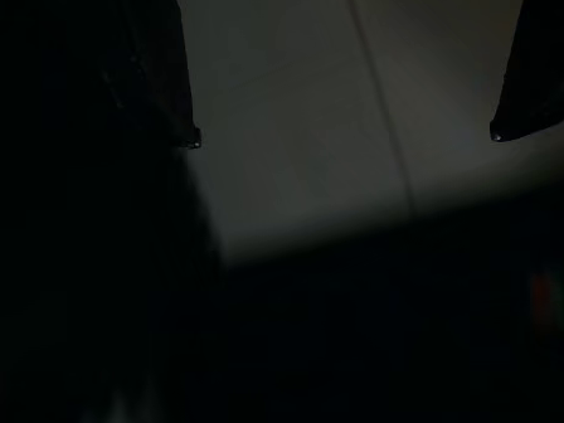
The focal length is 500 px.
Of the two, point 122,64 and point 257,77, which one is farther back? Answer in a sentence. Of point 122,64 and point 257,77, the one farther from the camera is point 257,77.
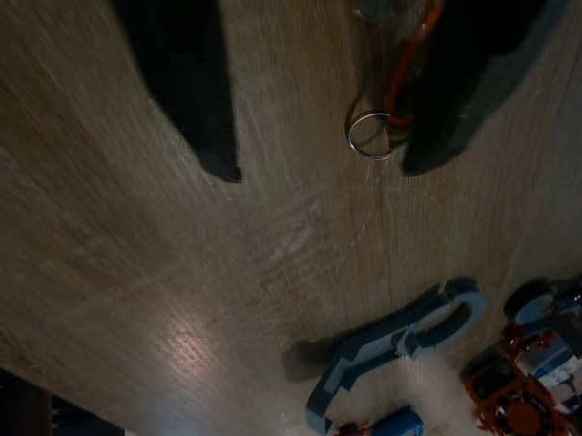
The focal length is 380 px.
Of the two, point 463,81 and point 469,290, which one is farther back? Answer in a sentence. Of point 463,81 and point 469,290, the one farther from the camera is point 469,290.
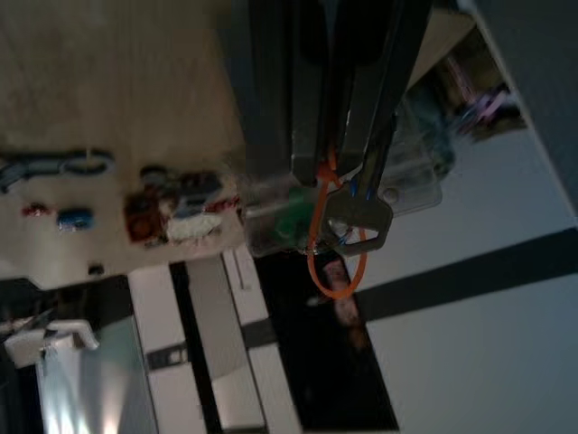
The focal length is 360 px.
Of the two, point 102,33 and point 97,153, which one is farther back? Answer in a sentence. Of point 102,33 and point 97,153, the one farther from the camera is point 97,153.
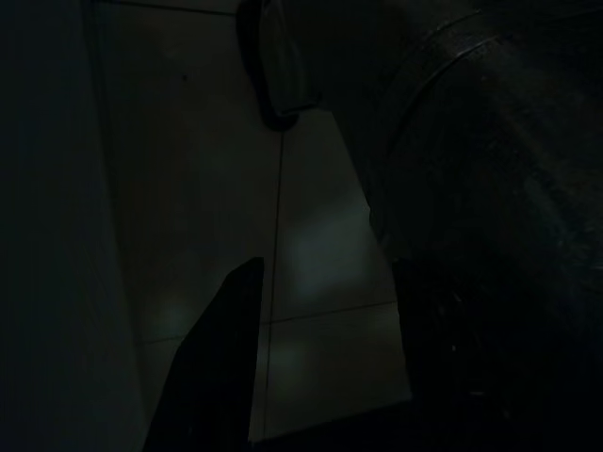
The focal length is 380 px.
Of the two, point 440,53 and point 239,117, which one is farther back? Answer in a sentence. Of point 440,53 and point 239,117, the one farther from the camera is point 239,117.
